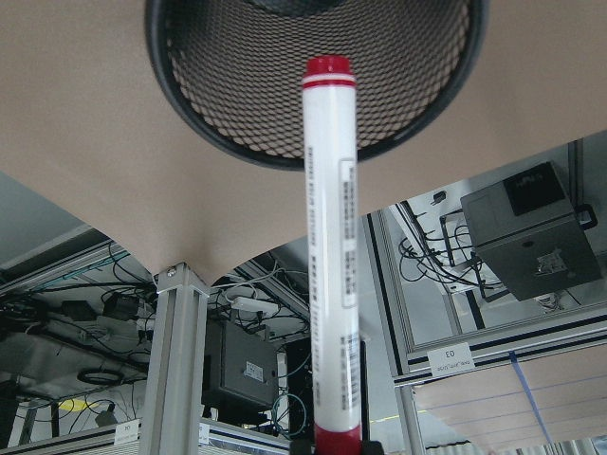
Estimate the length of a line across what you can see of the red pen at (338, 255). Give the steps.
Physical size ~ 1.4 cm
Edge pixels: (308, 256), (357, 255)
Apparent size = sqrt((357 - 308)**2 + (256 - 255)**2) = 49 px
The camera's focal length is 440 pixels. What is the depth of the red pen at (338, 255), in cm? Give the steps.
Depth = focal length * physical size / apparent size = 440 * 1.4 / 49 = 12.6 cm
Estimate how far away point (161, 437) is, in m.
0.314
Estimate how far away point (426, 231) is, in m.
1.758
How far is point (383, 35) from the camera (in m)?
0.181
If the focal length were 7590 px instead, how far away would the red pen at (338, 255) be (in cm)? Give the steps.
Depth = focal length * physical size / apparent size = 7590 * 1.4 / 49 = 216.9 cm
